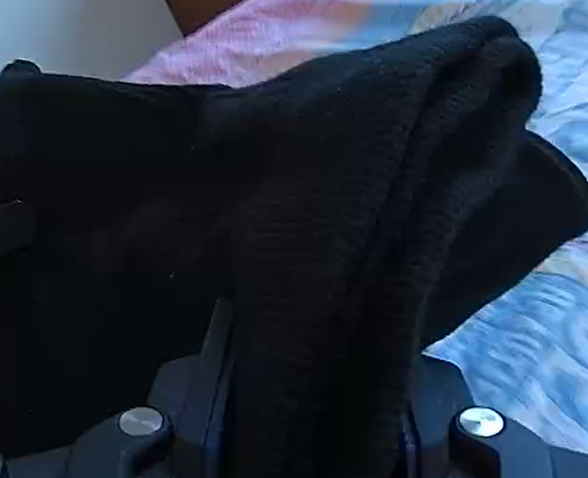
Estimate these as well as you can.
**Check: pixel (514, 56) nearer than 80 millimetres to camera? Format: JSON**
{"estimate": false}

**Identify the one closer to the camera: pixel (426, 69) or pixel (176, 453). Format: JSON**
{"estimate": "pixel (176, 453)"}

**How far away does pixel (304, 306) sit from the point where this was shot? Give it in mm. Format: JSON**
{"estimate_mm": 91}

**Give me the range from the camera to pixel (320, 267). Give it in mm. Format: JSON**
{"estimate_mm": 92}

**For this image, determine the depth of pixel (305, 471). Give it in mm. Format: JSON**
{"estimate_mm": 87}

**Estimate how far from the lens pixel (400, 107) is. Give it in mm. Format: JSON**
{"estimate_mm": 99}

**If you measured straight from pixel (305, 471) to pixel (426, 69) with a ruler, what would you get? Give it in mm. Format: JSON**
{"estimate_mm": 76}

**How far is pixel (304, 306) located from pixel (400, 107)? Give it in mm. Format: JSON**
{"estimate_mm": 40}

